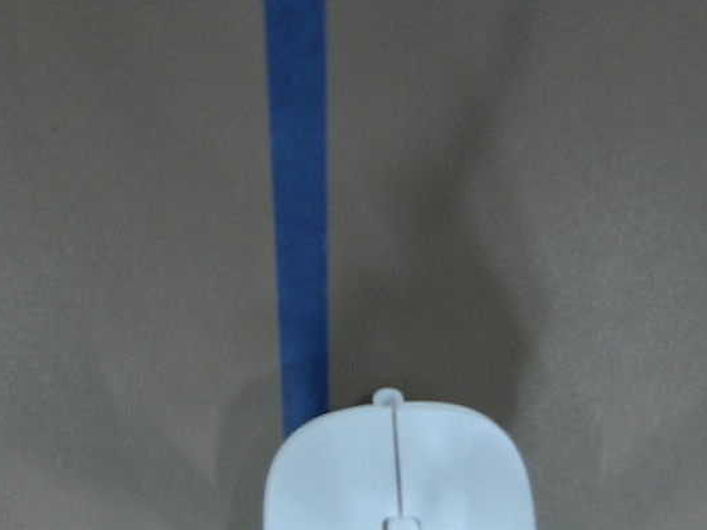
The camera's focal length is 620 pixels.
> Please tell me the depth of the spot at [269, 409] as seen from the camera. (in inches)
5.3
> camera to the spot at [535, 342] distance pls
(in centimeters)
12.9
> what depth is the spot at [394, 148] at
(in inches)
4.3
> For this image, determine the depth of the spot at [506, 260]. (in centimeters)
12.0
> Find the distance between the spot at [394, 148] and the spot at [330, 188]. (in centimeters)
1.4
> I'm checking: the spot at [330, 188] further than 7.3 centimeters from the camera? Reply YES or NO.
YES
